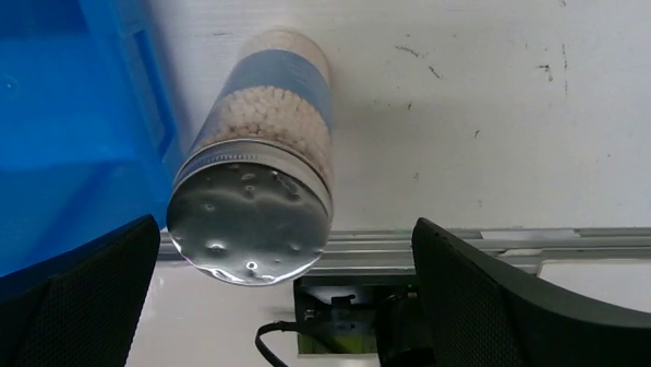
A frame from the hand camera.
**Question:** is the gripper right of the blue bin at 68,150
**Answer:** yes

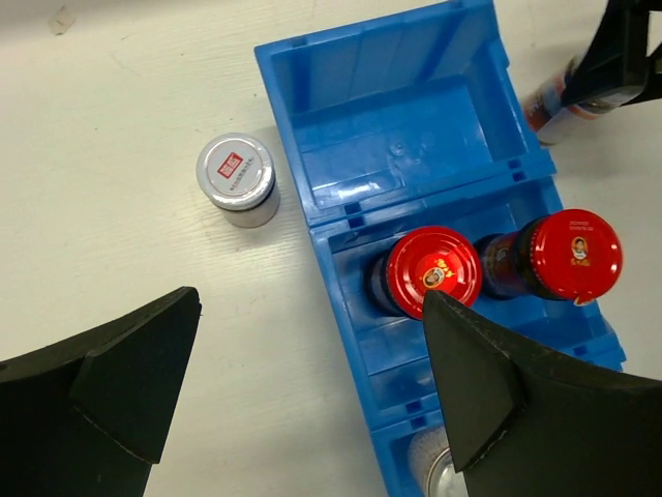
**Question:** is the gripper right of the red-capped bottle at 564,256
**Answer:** no

